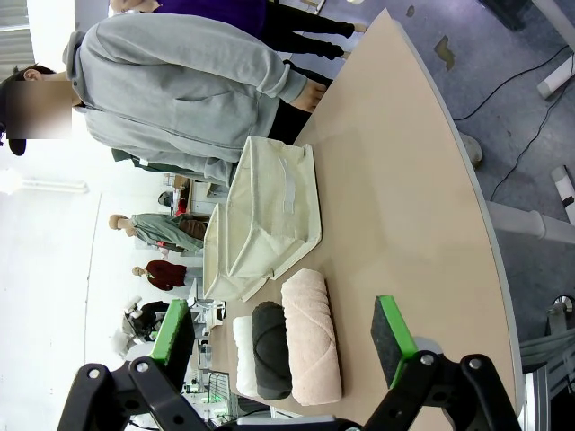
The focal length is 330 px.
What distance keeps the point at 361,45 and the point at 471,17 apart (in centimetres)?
118.0

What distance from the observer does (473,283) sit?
0.28m

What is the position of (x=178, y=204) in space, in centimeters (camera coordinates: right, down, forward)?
(-158.9, -25.2, 452.4)

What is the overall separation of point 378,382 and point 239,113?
2.033ft

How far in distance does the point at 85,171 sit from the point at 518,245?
209.71 inches

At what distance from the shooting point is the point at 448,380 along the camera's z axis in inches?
3.43

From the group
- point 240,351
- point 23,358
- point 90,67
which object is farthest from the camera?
point 23,358

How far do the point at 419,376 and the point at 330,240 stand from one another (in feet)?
1.55

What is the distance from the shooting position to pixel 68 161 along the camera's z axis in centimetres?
408.9

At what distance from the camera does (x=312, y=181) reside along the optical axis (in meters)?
0.61

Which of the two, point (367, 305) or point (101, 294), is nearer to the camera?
point (367, 305)

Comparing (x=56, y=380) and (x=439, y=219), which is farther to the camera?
(x=56, y=380)

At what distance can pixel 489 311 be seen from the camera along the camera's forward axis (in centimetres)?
25.1

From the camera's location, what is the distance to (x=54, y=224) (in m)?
4.10

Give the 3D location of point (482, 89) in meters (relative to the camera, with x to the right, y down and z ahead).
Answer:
(0.829, -0.564, 1.134)

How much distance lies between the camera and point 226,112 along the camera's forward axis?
2.313 feet

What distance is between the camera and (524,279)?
0.92 m

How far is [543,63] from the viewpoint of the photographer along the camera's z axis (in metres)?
0.84

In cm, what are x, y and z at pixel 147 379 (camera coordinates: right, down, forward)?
(-4.2, 4.8, 8.4)

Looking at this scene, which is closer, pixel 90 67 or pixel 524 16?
pixel 90 67

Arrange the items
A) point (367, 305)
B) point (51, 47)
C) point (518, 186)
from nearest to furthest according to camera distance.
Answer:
point (367, 305)
point (518, 186)
point (51, 47)

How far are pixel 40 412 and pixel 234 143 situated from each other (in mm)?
4452

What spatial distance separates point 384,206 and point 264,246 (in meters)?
0.25
